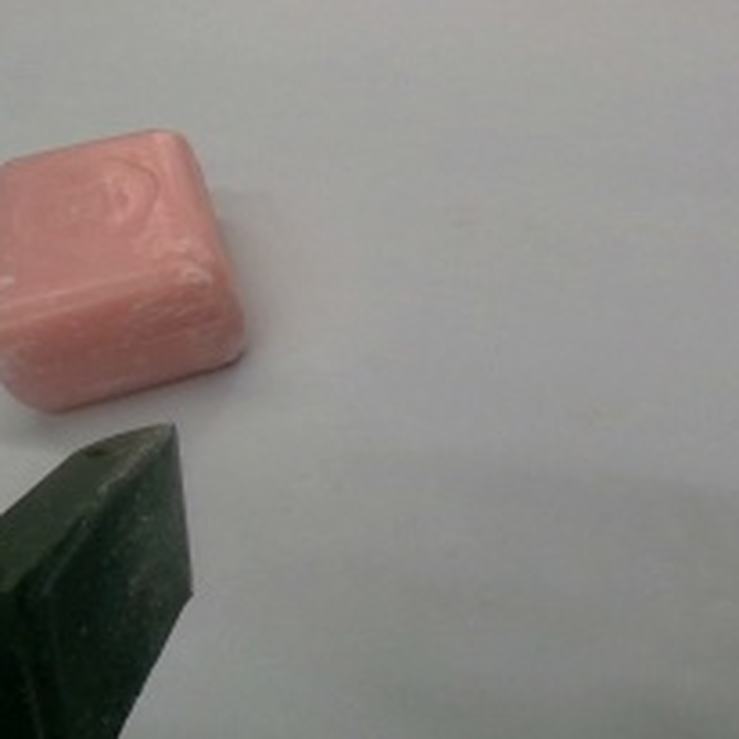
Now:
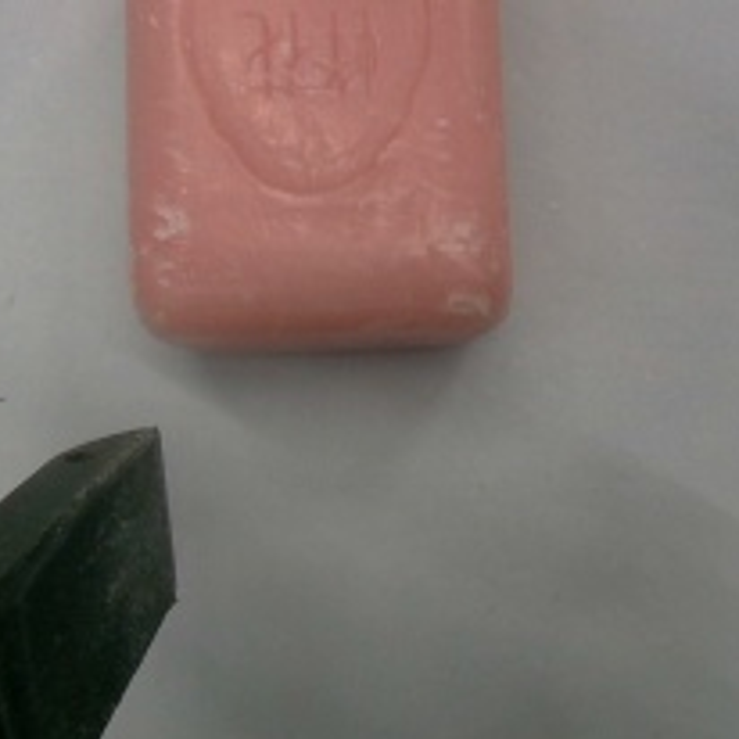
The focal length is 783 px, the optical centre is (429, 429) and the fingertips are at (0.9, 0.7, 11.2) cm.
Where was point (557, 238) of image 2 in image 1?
[286, 307]
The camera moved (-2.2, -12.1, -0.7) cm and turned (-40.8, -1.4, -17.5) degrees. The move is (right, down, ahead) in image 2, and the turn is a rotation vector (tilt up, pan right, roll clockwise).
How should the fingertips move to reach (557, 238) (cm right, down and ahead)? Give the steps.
Match in image 1: (286, 307)
Lens distortion: small
Corrected for the turn = (286, 307) rotated by (40.8, 1.4, 17.5) degrees = (420, -548)
Disparity in y = -548 - 238 = -786 px
Pixels from centre = -548 - 429 = -977 px
Depth = (focal length * move down - pixels from centre * move ahead) / disparity = (783 * (-12.1) - (-977) * (-0.7)) / (-786) = (-9474.3 - 683.9) / (-786) = -10158.2 / (-786) = 12.9 cm
Right of the camera = (x - centre x) * depth / focal length = (557 - 429) * 12.9 / 783 = 2.1 cm
Down from the camera = (y - centre y) * depth / focal length = (238 - 429) * 12.9 / 783 = -3.1 cm
From the fingertips = (right, down, depth) - fingertips = (2.1, -3.1, 12.9) - (0.9, 0.7, 11.2) = (1.2, -3.8, 1.7) cm
Between the fingers? no
